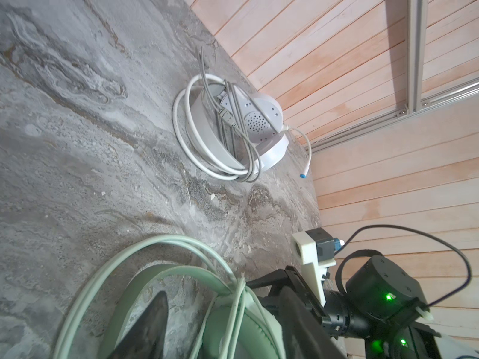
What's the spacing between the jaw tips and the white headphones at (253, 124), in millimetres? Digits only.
358

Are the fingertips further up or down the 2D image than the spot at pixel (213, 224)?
down

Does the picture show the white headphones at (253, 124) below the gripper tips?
no

